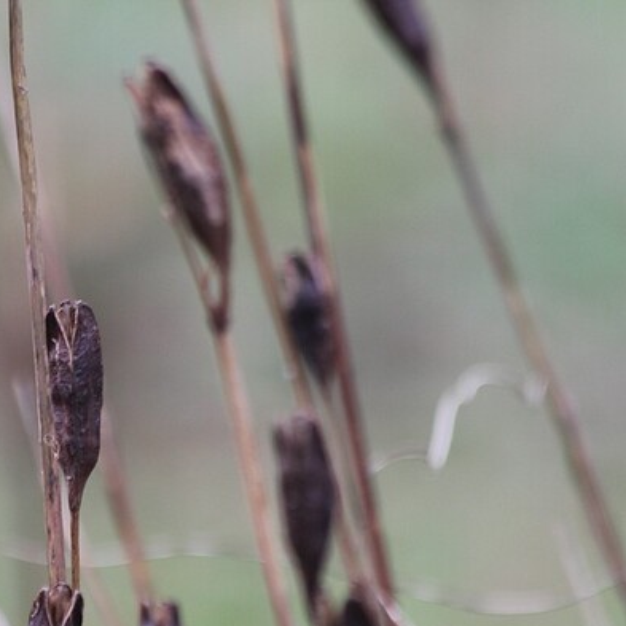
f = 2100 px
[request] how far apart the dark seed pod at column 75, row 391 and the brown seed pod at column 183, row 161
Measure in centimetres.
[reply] 7.0 cm.
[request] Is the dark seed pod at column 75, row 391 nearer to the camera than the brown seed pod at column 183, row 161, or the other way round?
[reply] The dark seed pod.
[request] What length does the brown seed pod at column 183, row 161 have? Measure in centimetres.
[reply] 4.3 cm.
